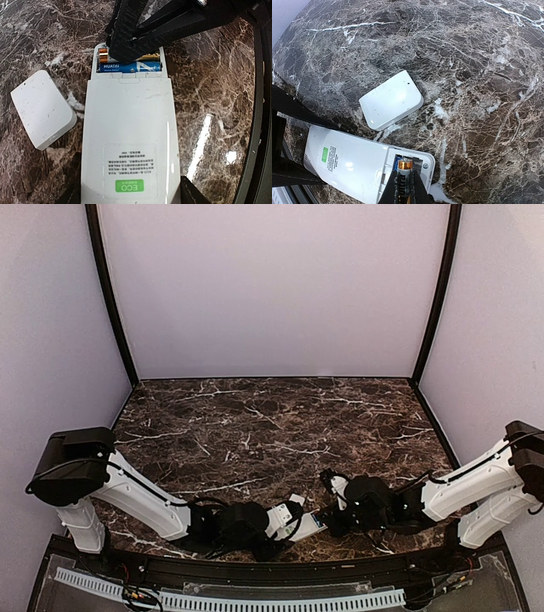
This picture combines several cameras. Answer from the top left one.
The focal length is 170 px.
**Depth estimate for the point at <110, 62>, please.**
11.7 centimeters

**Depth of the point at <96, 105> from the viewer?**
10.2 centimeters

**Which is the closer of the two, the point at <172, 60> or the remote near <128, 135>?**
The remote near <128, 135>

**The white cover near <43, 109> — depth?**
10.7 centimeters

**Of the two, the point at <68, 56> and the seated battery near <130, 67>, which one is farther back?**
The point at <68, 56>

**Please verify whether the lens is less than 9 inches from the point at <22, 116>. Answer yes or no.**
Yes

